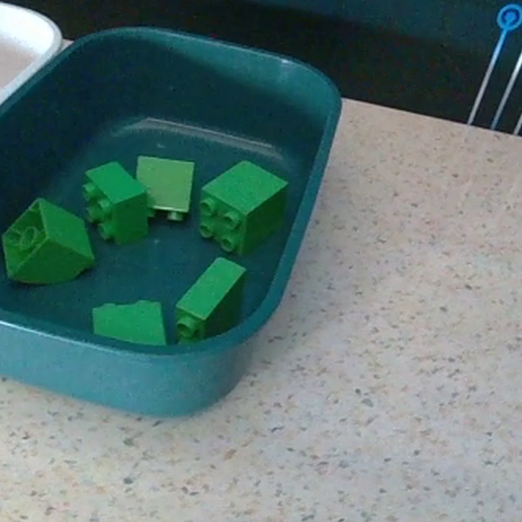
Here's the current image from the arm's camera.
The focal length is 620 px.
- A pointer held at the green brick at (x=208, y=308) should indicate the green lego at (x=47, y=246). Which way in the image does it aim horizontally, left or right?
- Left
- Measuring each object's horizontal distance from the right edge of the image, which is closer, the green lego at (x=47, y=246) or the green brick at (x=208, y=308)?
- The green brick
